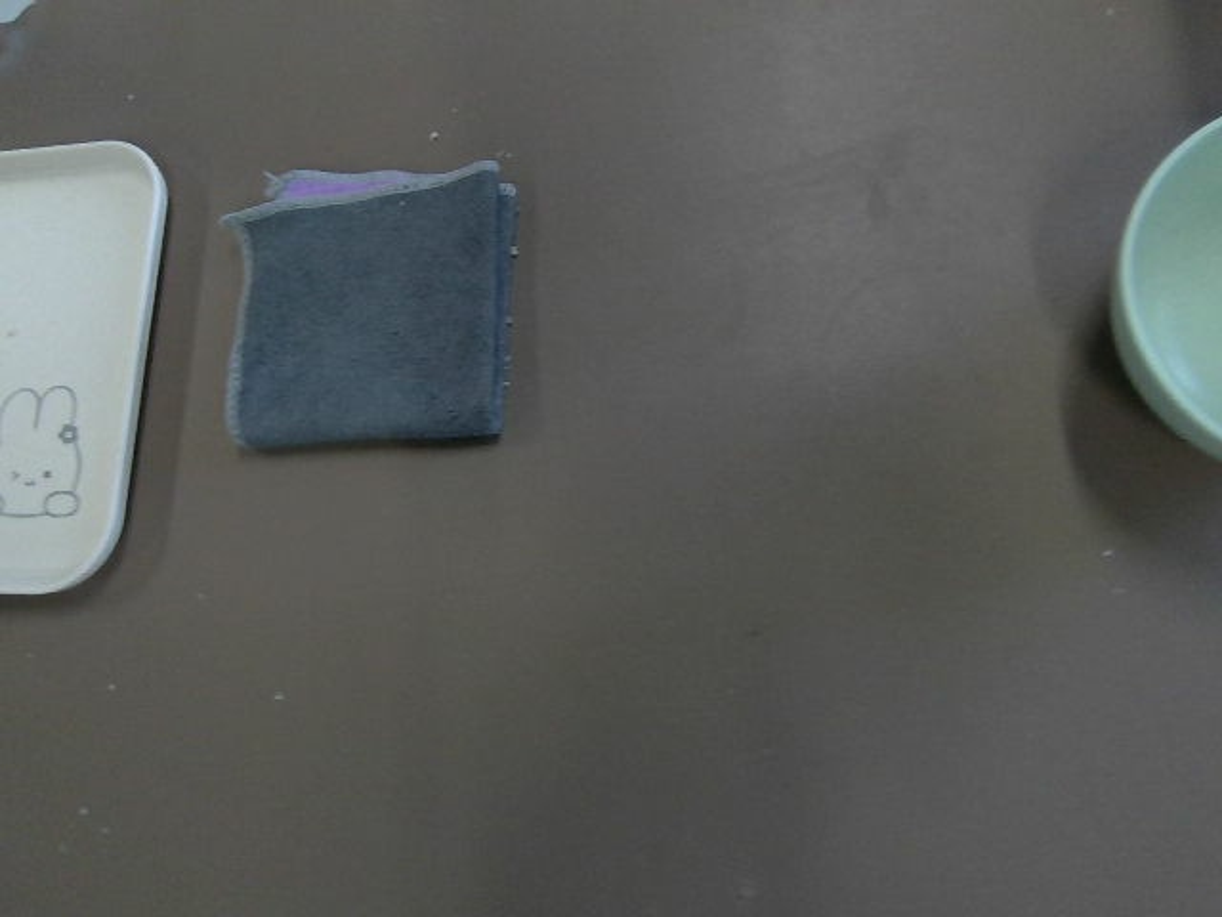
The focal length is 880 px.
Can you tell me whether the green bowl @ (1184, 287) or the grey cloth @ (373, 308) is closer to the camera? The green bowl.
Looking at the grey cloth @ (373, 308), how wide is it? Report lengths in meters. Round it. 0.13 m.
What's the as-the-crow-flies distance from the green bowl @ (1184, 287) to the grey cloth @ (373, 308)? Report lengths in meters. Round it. 0.33 m.
